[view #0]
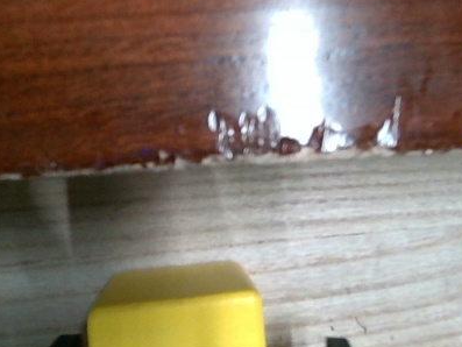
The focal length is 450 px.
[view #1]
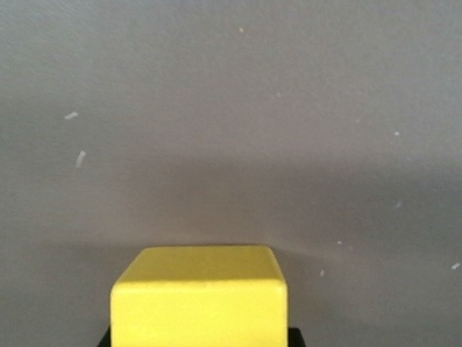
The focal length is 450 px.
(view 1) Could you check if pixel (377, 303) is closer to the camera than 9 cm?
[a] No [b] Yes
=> [a] No
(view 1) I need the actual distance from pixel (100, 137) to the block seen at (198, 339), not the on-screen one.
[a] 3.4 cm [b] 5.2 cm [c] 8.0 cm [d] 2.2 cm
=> [c] 8.0 cm
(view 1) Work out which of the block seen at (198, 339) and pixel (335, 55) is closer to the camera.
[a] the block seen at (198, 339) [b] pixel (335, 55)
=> [a] the block seen at (198, 339)
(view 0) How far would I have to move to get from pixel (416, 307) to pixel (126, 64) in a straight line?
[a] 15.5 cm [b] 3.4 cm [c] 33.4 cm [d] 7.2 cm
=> [a] 15.5 cm
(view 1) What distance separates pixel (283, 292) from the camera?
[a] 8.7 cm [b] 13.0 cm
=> [b] 13.0 cm
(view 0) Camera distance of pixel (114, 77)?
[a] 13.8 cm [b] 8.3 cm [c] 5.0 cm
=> [b] 8.3 cm
